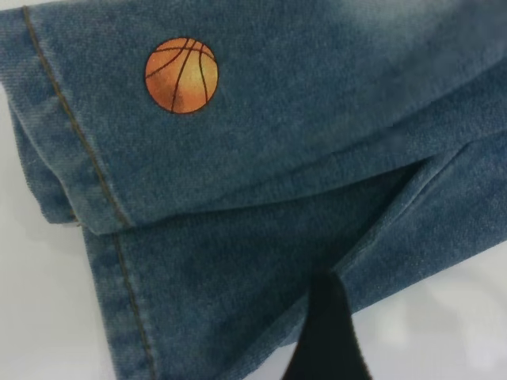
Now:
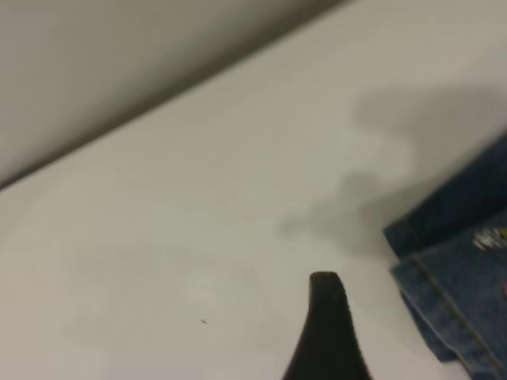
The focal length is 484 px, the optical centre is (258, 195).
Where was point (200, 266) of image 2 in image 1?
out of view
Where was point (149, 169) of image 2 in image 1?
out of view
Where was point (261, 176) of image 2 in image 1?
out of view
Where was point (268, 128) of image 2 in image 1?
out of view
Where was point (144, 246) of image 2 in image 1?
out of view
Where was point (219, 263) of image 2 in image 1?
out of view
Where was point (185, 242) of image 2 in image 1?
out of view
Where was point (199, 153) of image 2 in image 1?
out of view
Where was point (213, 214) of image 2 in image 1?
out of view
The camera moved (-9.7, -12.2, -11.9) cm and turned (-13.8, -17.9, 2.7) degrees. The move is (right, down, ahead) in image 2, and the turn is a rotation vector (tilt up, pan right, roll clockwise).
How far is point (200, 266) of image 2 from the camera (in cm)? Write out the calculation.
In image 1: out of view, so can't triangulate
Depth by eye: about 34.1 cm
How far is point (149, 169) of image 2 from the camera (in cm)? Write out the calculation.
In image 1: out of view, so can't triangulate
Depth by eye: about 35.9 cm
